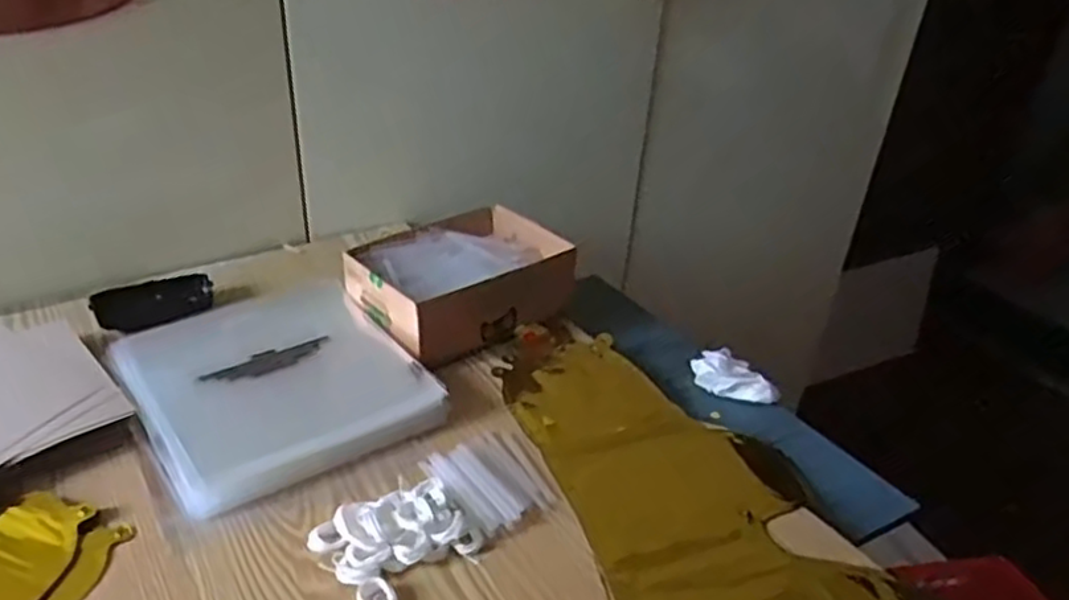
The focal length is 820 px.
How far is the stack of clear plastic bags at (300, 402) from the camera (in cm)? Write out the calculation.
Edges: (169, 485), (437, 378)
Real size ≈ 24.2 cm
Size in pixels = √((437 − 169)² + (485 − 378)²) = 289 px
Distance = focal length × real size ÷ size in pixels = 820 × 24.2 ÷ 289 = 68.7 cm
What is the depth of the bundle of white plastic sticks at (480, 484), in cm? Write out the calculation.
Edges: (435, 452), (512, 528)
Real size ≈ 7.9 cm
Size in pixels = √((512 − 435)² + (528 − 452)²) = 108 px
Distance = focal length × real size ÷ size in pixels = 820 × 7.9 ÷ 108 = 60.0 cm
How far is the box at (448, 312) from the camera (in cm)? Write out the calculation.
Edges: (367, 317), (576, 247)
Real size ≈ 20.7 cm
Size in pixels = √((576 − 367)² + (317 − 247)²) = 220 px
Distance = focal length × real size ÷ size in pixels = 820 × 20.7 ÷ 220 = 77.2 cm
